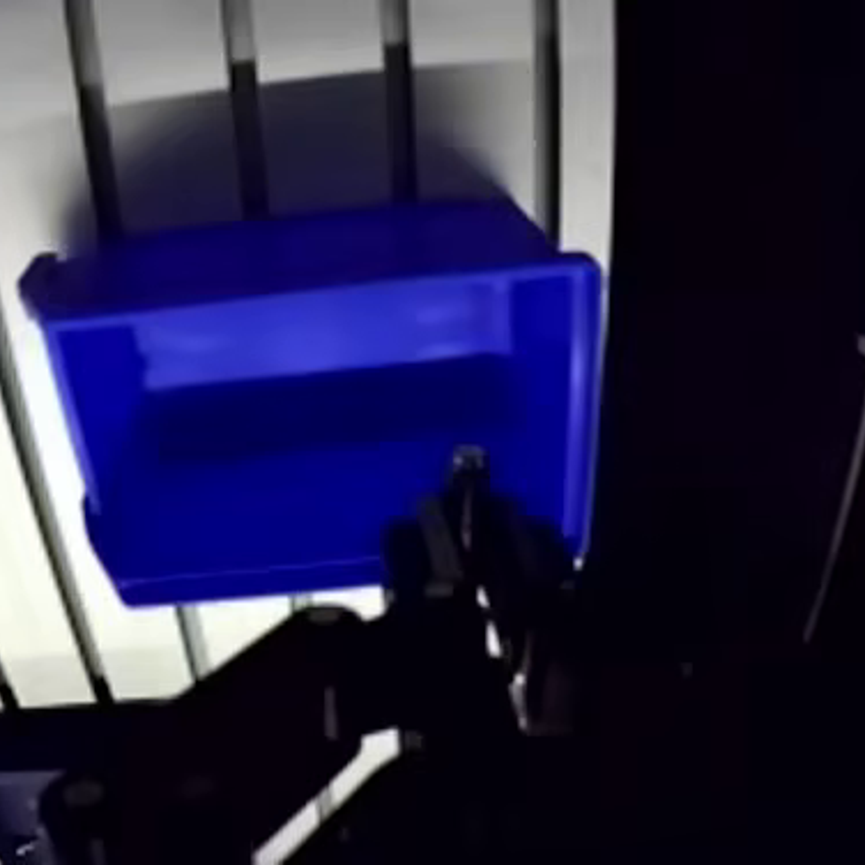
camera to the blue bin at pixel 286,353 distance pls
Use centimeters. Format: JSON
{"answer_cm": 31.3}
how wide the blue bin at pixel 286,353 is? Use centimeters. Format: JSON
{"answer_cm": 11.7}
